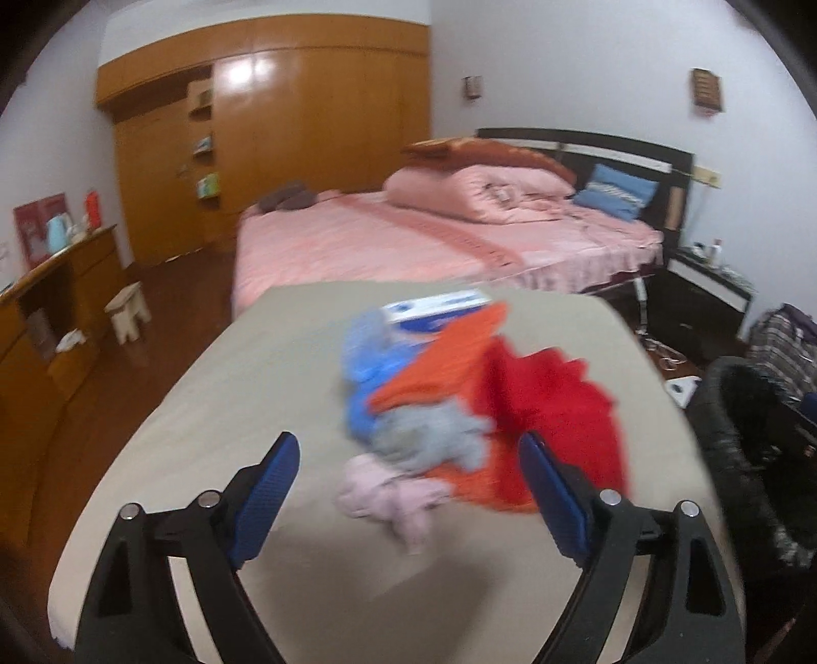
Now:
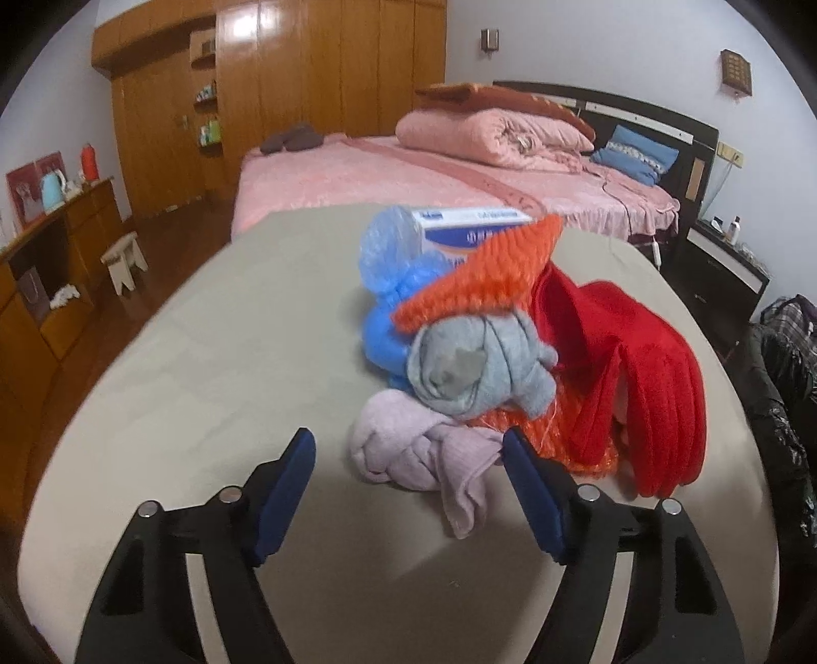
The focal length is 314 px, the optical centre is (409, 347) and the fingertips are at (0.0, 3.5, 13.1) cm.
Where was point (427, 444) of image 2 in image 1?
[388, 490]
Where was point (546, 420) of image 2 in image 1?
[484, 471]
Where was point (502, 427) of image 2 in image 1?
[448, 477]
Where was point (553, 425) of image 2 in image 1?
[490, 474]
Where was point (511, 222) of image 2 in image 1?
[466, 308]
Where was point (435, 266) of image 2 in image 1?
[402, 356]
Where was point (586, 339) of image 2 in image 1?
[512, 411]
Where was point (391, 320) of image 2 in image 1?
[365, 404]
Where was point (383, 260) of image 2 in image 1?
[361, 355]
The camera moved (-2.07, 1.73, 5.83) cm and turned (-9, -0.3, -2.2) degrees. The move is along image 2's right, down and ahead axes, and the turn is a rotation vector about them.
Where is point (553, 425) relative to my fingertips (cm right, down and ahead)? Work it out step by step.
Match in image 1: (490, 474)
Lens distortion: too large to triangulate
Estimated depth: about 14.1 cm
Right of the camera: about 7.2 cm
Down from the camera: about 3.8 cm
From the fingertips = (right, down, depth) - fingertips = (7.2, 3.8, 14.1) - (0.0, 3.5, 13.1) = (7.2, 0.3, 1.0) cm
Would the fingertips close on that exact spot? no
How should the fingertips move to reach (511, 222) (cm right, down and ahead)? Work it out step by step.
Match in image 1: (466, 308)
Lens distortion: too large to triangulate
Estimated depth: about 23.3 cm
Right of the camera: about 8.4 cm
Down from the camera: about -10.3 cm
From the fingertips = (right, down, depth) - fingertips = (8.4, -10.3, 23.3) - (0.0, 3.5, 13.1) = (8.4, -13.8, 10.2) cm
Would the fingertips close on that exact spot? no
